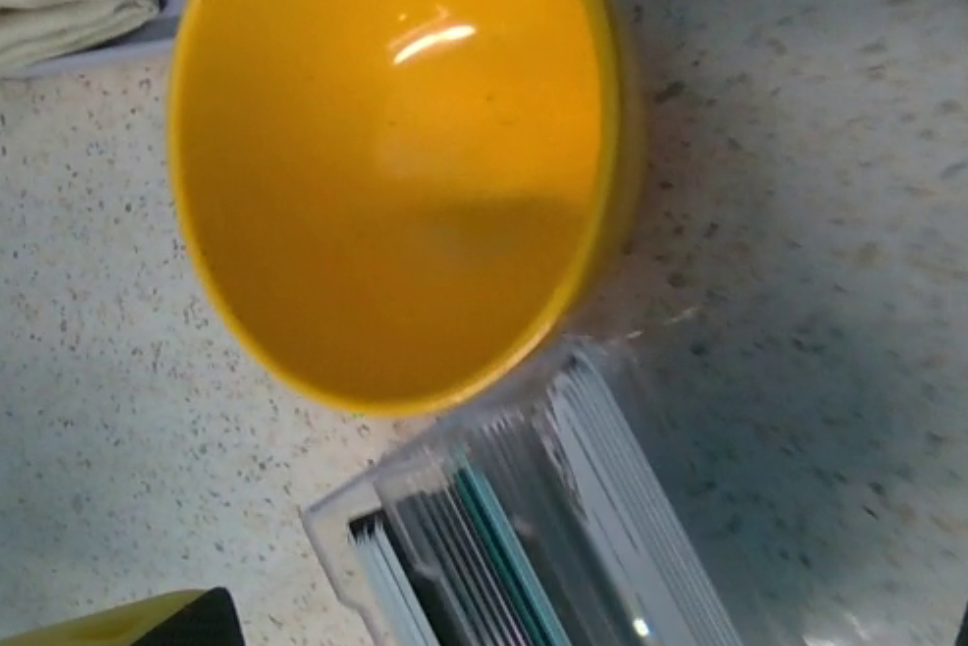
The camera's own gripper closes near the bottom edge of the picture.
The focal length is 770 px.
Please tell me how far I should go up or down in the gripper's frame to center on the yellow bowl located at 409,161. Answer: Move the gripper 0.026 meters up.
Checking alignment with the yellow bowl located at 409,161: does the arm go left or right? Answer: That's left.
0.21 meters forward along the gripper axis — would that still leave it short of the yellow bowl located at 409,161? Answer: Nope.
